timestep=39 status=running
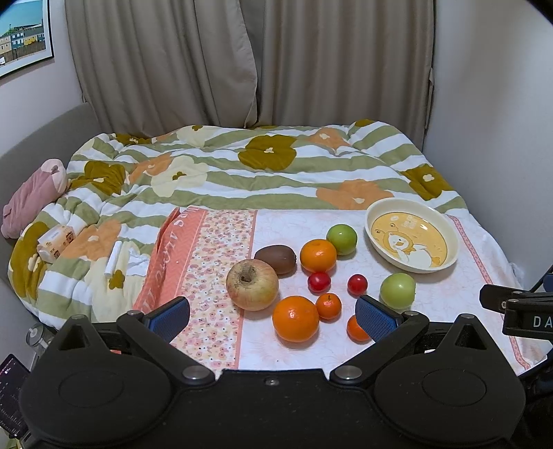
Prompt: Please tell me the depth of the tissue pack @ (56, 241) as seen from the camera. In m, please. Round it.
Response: Depth: 0.64 m.

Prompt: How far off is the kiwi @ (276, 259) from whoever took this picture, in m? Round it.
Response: About 0.39 m.

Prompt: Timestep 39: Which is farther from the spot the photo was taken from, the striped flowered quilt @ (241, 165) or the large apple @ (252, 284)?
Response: My answer is the striped flowered quilt.

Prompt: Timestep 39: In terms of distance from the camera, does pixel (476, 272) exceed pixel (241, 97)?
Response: no

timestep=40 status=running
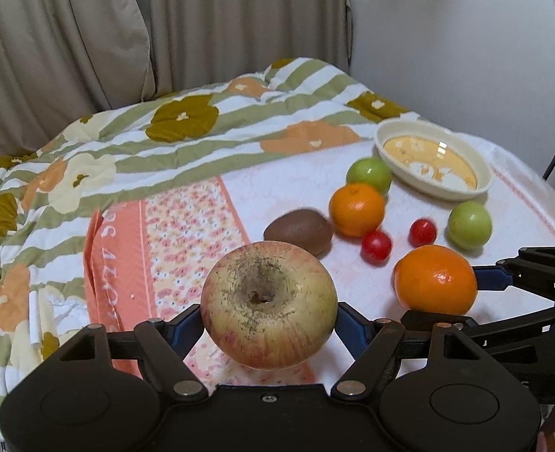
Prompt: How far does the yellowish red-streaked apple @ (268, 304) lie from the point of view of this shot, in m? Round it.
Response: I'd say 0.12 m.

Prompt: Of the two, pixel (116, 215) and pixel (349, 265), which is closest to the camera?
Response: Pixel (349, 265), I think.

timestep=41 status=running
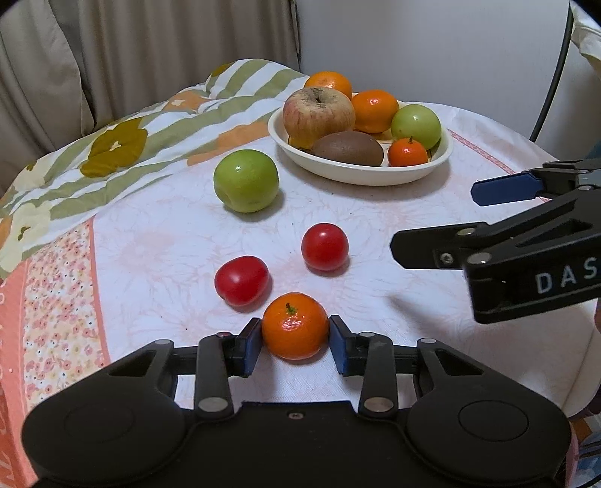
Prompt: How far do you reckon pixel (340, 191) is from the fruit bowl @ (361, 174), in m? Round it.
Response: roughly 0.03 m

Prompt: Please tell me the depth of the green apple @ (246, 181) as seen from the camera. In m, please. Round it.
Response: About 0.20 m.

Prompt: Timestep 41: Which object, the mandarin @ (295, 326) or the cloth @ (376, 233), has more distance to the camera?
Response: The more distant is the cloth.

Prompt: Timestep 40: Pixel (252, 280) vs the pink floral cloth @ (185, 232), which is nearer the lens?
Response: Pixel (252, 280), it seems.

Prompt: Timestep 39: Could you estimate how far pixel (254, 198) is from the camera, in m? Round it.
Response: Roughly 0.88 m from the viewpoint.

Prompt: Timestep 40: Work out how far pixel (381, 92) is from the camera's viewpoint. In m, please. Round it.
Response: I'd say 1.22 m.

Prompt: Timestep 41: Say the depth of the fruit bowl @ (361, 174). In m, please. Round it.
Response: Looks like 0.22 m.

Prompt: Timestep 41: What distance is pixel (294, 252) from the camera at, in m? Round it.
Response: I'd estimate 0.20 m.

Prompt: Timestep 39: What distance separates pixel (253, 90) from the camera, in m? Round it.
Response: The camera is 1.12 m from pixel (253, 90).

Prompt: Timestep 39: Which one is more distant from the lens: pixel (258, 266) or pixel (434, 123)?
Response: That would be pixel (434, 123).

